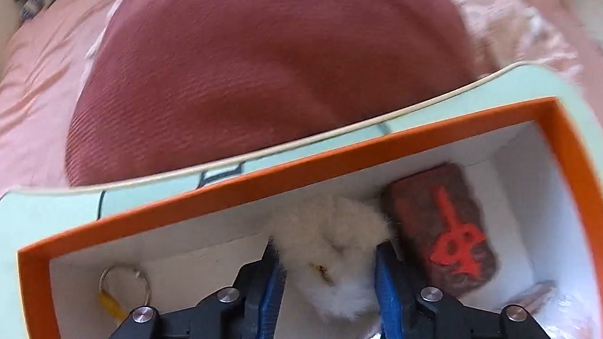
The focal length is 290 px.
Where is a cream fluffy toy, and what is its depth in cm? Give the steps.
Position in the image: (327, 239)
Edge pixels: (287, 275), (390, 236)
Apparent span = sqrt((390 - 287)^2 + (275 - 236)^2) = 110 px
True span: about 4.1 cm
Depth = focal length * true span / apparent span = 290 * 4.1 / 110 = 10.8 cm
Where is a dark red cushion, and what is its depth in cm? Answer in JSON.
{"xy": [253, 44], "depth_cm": 13.6}
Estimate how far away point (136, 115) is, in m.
0.134
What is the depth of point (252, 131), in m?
0.138
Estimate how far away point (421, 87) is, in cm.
15.8
